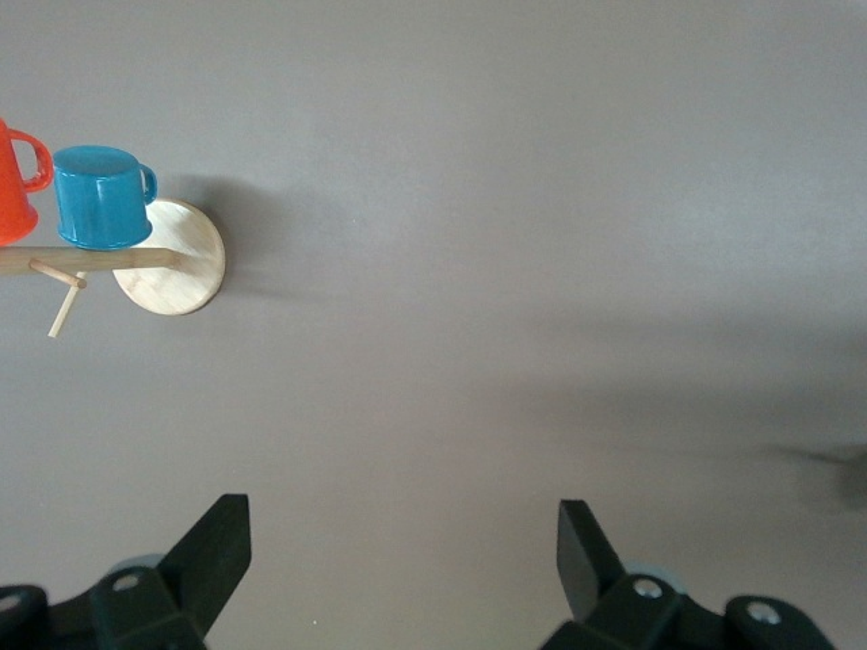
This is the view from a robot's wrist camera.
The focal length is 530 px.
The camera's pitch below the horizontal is 81 deg.
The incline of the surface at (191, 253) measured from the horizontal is 2 deg.
